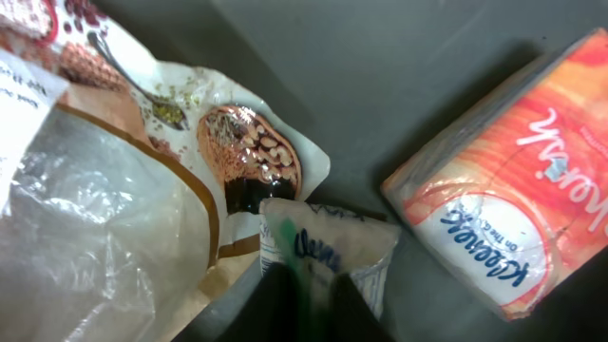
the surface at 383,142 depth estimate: 11 cm
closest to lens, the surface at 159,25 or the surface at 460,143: the surface at 460,143
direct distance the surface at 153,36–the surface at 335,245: 10 cm
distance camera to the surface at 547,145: 9 cm
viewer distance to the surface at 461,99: 11 cm
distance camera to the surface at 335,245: 9 cm
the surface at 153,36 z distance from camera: 11 cm
